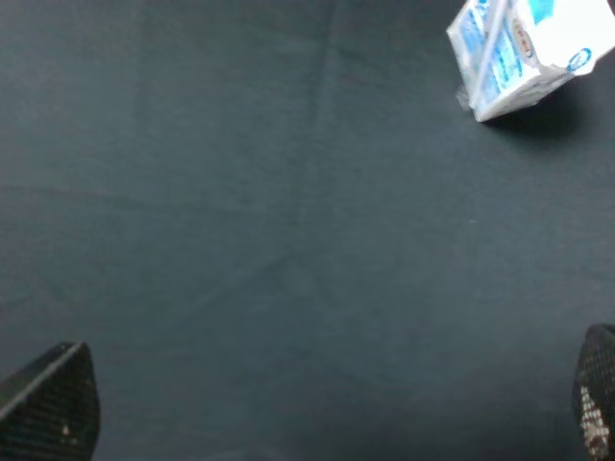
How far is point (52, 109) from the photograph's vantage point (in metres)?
0.377

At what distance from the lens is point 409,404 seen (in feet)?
1.221

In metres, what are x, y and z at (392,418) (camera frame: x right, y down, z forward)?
(0.054, 0.120, 0.371)

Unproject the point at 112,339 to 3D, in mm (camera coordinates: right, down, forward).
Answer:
(-121, 70, 366)

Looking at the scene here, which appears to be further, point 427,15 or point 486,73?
point 427,15

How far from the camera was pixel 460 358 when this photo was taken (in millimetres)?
376

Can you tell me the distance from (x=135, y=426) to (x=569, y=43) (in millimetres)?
322

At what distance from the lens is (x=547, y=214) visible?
1.262ft

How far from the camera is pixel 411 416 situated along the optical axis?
0.372m

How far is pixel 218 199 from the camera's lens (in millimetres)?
376

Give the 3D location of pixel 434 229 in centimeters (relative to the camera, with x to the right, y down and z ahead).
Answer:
(8.3, 0.1, 38.1)

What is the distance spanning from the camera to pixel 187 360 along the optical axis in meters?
0.367

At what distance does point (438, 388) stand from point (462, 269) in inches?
3.05

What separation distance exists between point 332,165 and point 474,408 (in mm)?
179

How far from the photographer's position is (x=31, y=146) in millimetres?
374

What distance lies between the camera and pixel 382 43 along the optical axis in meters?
0.390

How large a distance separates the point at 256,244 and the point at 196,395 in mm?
101

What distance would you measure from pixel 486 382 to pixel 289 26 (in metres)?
0.264

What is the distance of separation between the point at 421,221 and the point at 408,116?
0.229ft
